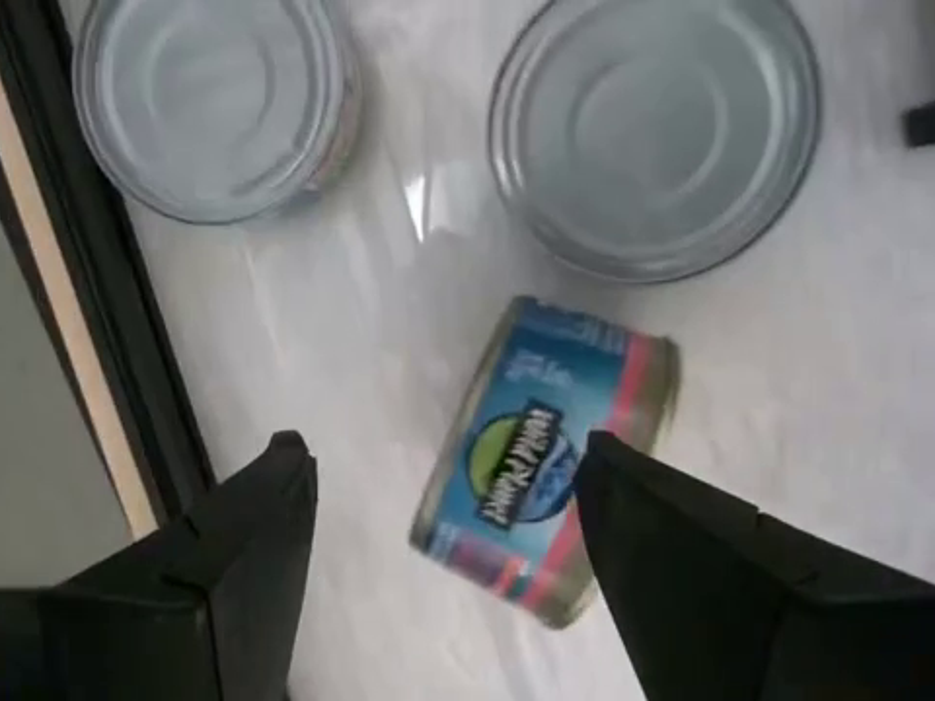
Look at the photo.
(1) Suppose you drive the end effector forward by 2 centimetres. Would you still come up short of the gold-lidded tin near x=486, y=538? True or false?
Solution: True
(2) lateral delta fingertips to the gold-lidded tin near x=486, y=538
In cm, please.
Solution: Close to 1.4 centimetres right.
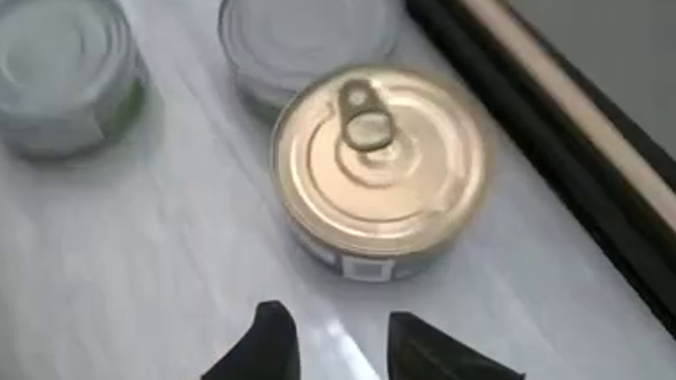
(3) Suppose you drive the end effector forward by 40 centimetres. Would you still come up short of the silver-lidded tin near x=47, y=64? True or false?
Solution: False
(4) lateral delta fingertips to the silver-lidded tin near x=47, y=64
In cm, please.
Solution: Close to 12.4 centimetres left.
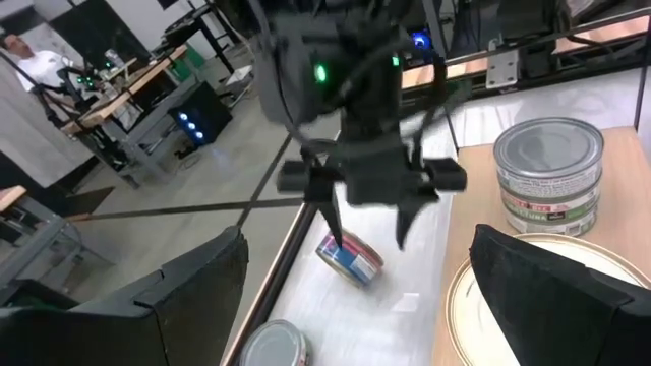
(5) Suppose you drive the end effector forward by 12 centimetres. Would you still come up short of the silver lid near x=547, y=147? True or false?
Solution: True
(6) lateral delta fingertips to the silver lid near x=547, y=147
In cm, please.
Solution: Close to 19.1 centimetres right.
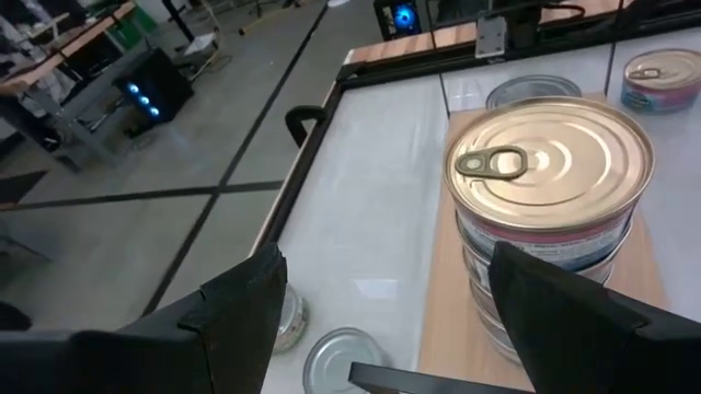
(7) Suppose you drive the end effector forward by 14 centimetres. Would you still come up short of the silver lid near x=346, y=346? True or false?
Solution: True
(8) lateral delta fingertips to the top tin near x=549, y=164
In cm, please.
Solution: Close to 7.9 centimetres right.
